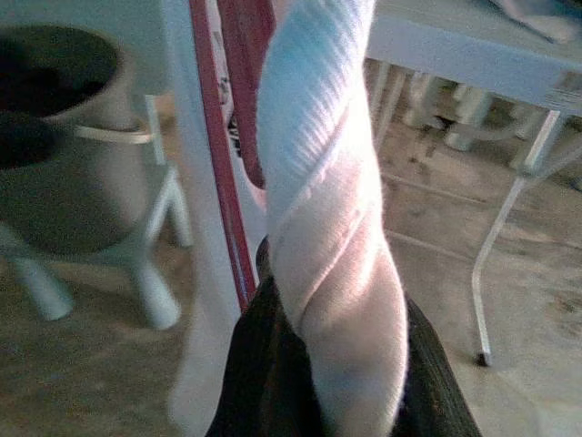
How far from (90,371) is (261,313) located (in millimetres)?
962

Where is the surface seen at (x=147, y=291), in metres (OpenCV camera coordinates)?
(-0.309, 0.169, 0.802)

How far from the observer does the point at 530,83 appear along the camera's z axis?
322mm

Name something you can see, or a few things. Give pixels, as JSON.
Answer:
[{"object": "shirt", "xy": [328, 209]}]

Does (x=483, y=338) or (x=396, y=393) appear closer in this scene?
(x=396, y=393)

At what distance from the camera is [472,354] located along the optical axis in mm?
894

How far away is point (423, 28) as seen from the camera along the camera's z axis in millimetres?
324

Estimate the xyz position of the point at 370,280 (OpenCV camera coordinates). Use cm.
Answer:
(1.3, 1.1, 5.8)

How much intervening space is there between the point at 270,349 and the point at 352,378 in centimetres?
1.4

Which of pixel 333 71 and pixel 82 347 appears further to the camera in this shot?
pixel 82 347

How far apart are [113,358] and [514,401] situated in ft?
3.029

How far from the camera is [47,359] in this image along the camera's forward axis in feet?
2.803

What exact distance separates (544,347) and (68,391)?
1.135 metres

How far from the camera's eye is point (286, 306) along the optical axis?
0.062m

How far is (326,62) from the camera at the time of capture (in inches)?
2.23

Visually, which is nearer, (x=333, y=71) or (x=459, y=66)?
(x=333, y=71)

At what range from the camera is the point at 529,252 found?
1.114 m

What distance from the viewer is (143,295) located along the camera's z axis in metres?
0.811
